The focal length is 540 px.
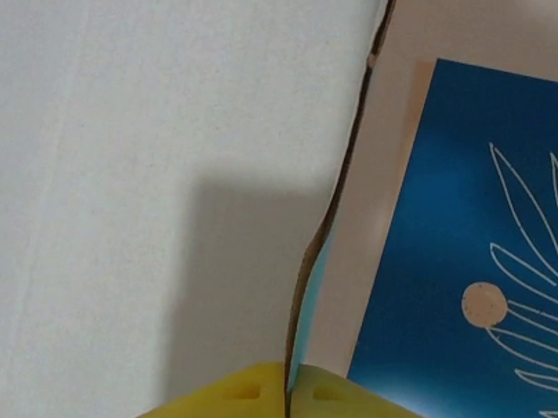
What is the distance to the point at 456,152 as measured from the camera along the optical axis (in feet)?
1.48

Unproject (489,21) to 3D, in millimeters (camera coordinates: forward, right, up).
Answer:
(453, 178, 158)

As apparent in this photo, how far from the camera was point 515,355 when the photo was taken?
0.43 meters

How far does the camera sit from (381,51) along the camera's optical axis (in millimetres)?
471

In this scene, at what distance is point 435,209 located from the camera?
452mm

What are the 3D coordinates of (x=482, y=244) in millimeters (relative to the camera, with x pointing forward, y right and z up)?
(441, 166, -29)

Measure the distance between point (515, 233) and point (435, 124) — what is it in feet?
0.36

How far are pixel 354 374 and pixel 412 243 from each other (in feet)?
0.39

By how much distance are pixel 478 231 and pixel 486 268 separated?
0.101 ft

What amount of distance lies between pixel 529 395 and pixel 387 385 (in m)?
0.11

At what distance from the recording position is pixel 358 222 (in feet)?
1.52

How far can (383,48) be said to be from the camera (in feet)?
1.54

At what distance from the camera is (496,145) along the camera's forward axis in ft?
1.46

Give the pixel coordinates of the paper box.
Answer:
(89, 142)

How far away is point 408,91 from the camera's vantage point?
18.25 inches
